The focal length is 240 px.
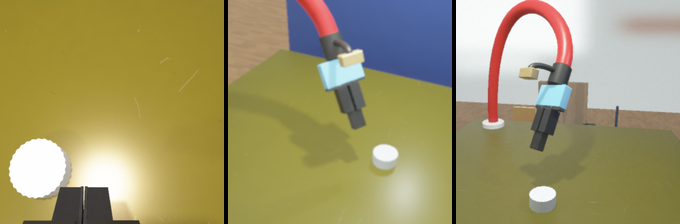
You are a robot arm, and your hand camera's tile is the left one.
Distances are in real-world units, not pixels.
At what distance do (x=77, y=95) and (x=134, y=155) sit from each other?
9.8 centimetres

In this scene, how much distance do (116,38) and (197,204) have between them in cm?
21.5

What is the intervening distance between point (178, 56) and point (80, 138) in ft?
0.512

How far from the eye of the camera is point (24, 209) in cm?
25.1

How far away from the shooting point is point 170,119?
27.6cm

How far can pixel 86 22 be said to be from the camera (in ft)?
1.069

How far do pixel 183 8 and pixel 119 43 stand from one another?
9.8cm

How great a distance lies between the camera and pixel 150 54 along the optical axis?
30.4cm

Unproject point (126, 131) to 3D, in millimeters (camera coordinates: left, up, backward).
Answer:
(-16, -22, -273)

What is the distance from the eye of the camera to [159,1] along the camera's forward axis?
0.331 m

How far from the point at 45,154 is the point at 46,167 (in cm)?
1.4

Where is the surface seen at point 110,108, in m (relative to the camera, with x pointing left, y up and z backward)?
(0.002, 0.004, -0.283)

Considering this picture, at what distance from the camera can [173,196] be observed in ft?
0.817

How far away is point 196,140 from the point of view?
266 mm

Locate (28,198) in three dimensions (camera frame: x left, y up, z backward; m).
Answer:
(0.090, -0.094, -0.254)

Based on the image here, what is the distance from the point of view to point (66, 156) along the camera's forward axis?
250 mm

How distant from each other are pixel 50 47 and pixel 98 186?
0.619ft

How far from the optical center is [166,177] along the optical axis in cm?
25.5
